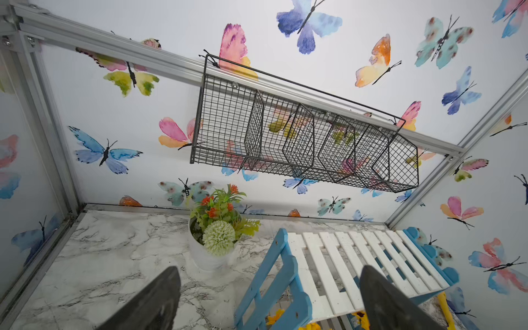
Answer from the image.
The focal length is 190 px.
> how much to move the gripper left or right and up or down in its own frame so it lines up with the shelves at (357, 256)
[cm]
13.7 centimetres to the right and 15.1 centimetres down
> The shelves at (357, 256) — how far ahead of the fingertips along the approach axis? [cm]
Approximately 13.1 centimetres
